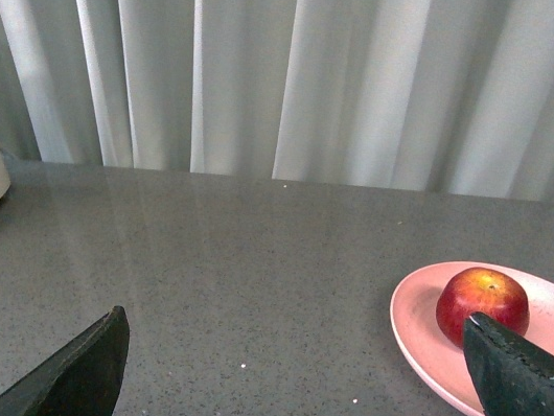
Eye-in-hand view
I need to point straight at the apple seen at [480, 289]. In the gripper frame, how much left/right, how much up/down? 19.7 centimetres to the right, then 15.9 centimetres down
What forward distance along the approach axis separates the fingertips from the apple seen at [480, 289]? 22.4 centimetres
